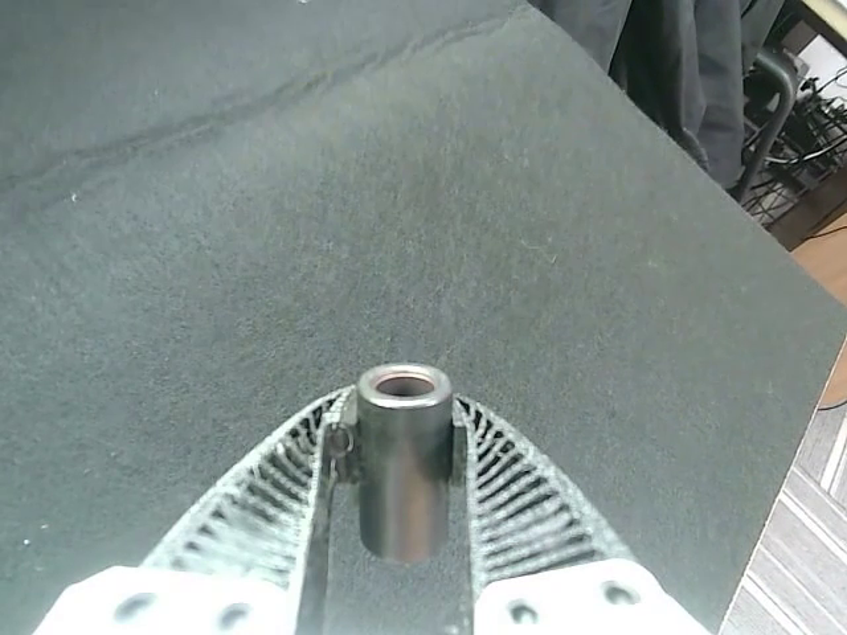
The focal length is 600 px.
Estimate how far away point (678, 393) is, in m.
0.296
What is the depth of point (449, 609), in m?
0.208
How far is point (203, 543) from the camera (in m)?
0.086
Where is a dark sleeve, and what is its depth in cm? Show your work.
Pixel: (404, 463)
Edges: (389, 559), (395, 364)
Size in the image = √((395 − 389)² + (559 − 364)²) = 195 px
True size ≈ 4.0 cm
Depth = focal length × true size ÷ size in the image = 600 × 4.0 ÷ 195 = 12.3 cm
